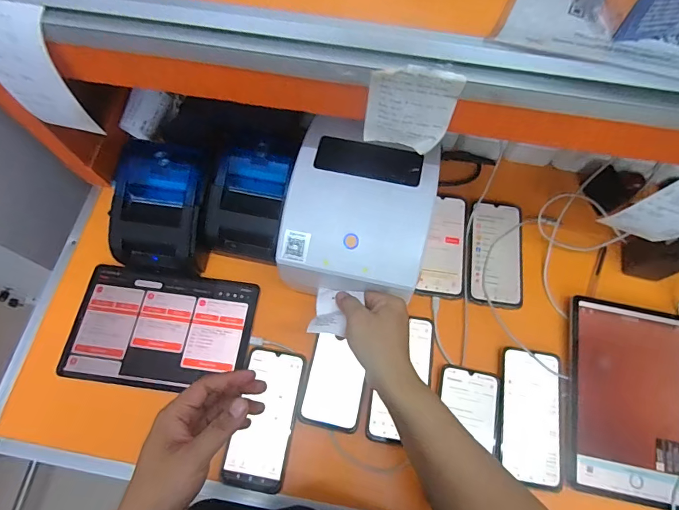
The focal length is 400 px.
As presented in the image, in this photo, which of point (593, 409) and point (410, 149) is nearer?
point (410, 149)

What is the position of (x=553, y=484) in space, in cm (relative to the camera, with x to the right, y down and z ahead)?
(27.1, 29.1, 50.3)

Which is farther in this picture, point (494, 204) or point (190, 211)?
point (494, 204)

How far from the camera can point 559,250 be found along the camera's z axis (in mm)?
612

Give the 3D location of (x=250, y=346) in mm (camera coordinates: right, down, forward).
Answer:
(-126, 130, 565)

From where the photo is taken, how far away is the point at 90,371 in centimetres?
54.7

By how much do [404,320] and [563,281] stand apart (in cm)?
30.9

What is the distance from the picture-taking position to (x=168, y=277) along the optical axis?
0.597 metres

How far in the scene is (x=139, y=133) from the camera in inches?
24.90

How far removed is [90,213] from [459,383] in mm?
629

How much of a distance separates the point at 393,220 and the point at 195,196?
0.285m

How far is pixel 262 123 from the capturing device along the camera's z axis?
1.821 ft

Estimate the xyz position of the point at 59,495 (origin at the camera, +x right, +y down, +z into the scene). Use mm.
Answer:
(-854, 732, 1207)

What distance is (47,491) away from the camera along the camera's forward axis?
3.900 feet

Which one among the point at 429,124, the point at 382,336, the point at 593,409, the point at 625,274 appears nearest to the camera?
the point at 429,124

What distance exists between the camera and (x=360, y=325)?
0.432 meters

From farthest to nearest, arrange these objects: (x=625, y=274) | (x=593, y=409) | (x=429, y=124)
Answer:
(x=625, y=274) > (x=593, y=409) > (x=429, y=124)

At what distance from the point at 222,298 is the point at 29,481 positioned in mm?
1093

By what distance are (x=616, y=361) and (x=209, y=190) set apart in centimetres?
60.8

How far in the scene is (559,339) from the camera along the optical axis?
1.862 feet

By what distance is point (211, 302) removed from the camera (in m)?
0.588

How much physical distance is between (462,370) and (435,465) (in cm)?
18.7
